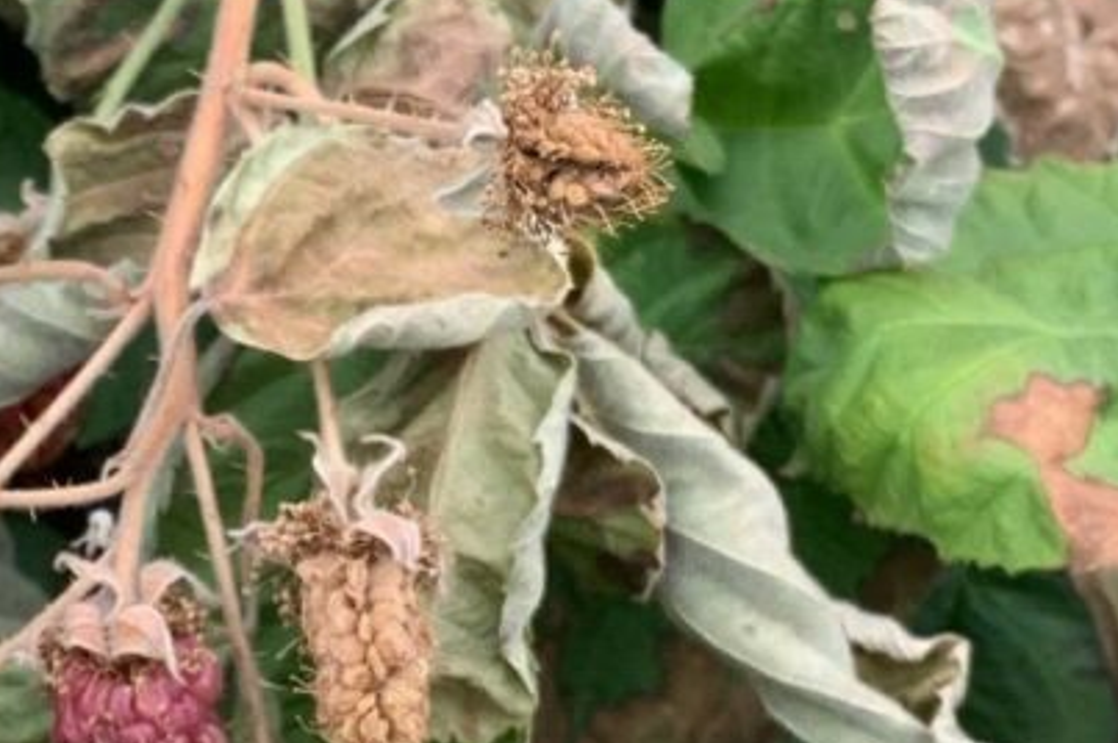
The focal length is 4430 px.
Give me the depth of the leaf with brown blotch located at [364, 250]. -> The distance between the lens and the leaf with brown blotch located at [364, 250] is 0.424 meters.
